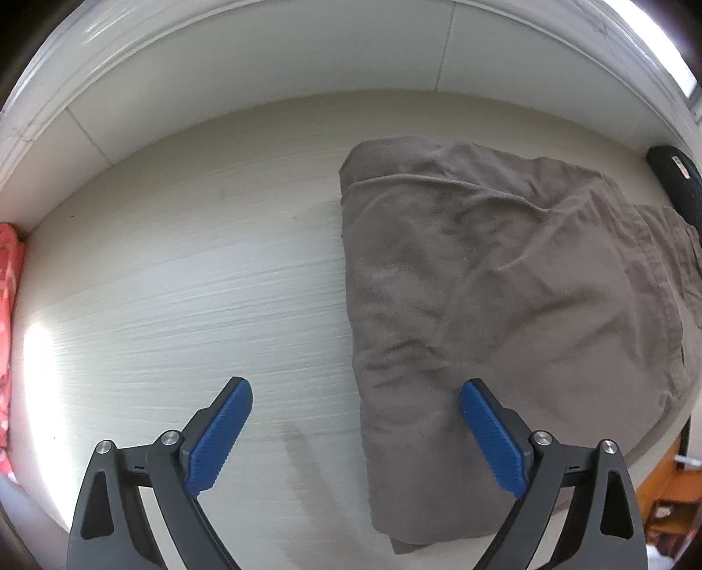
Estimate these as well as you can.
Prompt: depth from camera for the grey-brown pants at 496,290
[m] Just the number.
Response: 0.127

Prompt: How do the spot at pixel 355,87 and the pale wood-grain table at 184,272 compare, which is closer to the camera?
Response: pale wood-grain table at 184,272

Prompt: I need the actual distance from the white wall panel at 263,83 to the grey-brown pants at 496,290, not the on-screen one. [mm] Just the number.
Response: 316

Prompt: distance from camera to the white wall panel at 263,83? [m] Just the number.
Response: 0.227

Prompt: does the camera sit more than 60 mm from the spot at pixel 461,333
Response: Yes

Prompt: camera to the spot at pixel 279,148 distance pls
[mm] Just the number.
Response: 227

